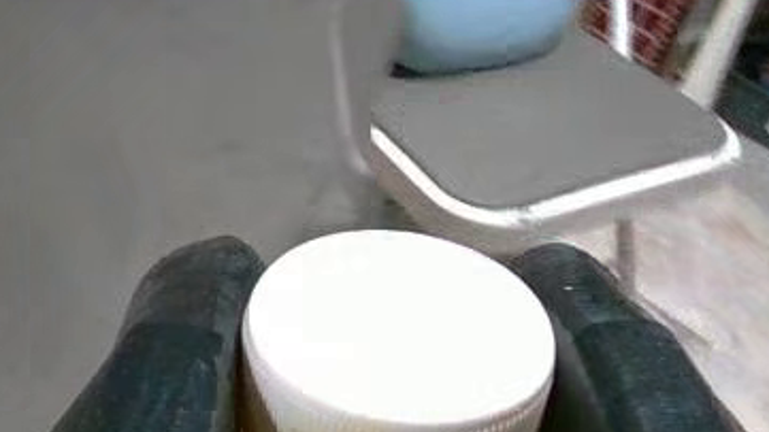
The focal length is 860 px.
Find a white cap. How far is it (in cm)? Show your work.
Pixel: (399, 352)
Edges: (250, 397), (546, 397)
Apparent size = 546 - 250 = 296 px
True size ≈ 2.5 cm
Distance from the camera = focal length * true size / apparent size = 860 * 2.5 / 296 = 7.3 cm
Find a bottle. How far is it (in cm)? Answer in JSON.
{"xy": [367, 416], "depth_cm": 6.8}
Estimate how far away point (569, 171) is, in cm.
83.2
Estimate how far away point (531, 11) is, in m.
0.925
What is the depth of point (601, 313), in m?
0.077
